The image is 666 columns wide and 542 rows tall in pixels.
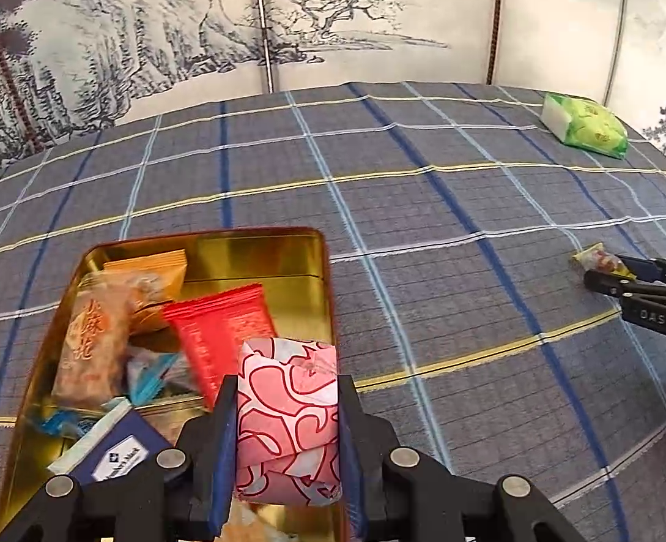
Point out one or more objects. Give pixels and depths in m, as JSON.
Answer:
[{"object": "gold-lined tin", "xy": [322, 267], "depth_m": 0.229}, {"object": "red packet", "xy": [224, 334], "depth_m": 0.195}, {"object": "orange-printed packet", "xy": [96, 346], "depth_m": 0.182}, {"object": "pink-and-white patterned snack packet", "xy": [288, 414], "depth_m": 0.096}]

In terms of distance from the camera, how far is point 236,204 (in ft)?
1.14

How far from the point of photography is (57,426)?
0.16 metres

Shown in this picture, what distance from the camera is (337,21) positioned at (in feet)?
2.00

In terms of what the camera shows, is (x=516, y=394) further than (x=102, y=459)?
Yes

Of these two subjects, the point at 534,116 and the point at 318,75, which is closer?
the point at 534,116

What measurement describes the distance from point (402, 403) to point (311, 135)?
13.58 inches

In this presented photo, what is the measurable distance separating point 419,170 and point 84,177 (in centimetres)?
41.7

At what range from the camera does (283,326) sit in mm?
251

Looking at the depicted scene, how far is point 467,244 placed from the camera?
311 mm

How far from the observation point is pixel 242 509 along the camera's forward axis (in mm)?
144

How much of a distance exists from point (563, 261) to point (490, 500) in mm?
303

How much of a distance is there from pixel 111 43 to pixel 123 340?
608mm

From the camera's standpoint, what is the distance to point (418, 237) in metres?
0.32

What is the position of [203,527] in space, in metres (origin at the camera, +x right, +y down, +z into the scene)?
(-0.024, 0.049, 0.057)

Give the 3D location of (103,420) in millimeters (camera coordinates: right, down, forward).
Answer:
(-112, 74, 151)

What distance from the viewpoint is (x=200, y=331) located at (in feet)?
0.63

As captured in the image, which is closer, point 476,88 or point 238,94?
point 476,88
